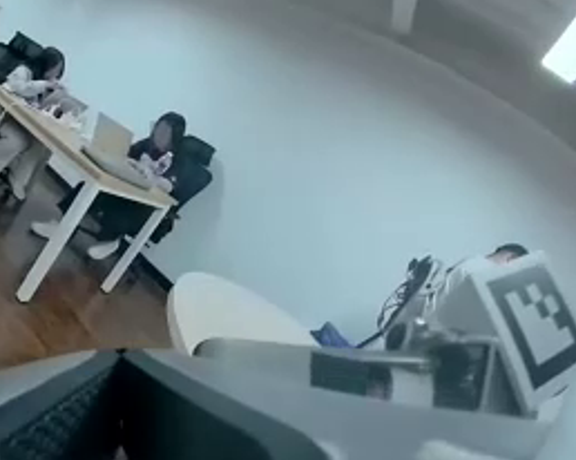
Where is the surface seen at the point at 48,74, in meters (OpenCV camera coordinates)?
(-1.393, -0.976, 1.570)

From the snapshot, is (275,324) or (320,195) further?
(320,195)

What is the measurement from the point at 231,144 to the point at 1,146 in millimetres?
1628

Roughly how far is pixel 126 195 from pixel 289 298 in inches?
55.14

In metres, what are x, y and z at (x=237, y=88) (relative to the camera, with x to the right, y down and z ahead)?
(-0.329, -1.087, 2.510)

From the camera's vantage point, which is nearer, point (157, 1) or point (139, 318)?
point (139, 318)

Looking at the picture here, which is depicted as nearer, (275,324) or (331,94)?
(275,324)

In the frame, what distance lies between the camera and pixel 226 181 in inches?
97.49

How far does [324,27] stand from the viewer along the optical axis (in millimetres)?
2462

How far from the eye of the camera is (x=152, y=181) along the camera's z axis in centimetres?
155.2

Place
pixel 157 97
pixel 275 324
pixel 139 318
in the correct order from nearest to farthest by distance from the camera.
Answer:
pixel 275 324
pixel 139 318
pixel 157 97

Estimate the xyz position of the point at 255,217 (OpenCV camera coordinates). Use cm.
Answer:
(-22.0, -8.5, 244.0)

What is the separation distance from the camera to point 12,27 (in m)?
2.373

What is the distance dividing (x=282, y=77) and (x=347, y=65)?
0.472 metres

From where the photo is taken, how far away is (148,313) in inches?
77.42

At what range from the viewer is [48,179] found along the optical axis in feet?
8.402

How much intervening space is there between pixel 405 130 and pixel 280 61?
3.345 feet

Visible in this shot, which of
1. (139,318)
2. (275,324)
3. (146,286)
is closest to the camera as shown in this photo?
(275,324)

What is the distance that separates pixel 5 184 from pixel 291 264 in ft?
6.814

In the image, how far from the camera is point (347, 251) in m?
2.363

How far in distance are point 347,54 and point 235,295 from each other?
6.944 feet

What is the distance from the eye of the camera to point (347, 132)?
2.402 metres

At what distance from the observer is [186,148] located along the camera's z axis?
238.2cm
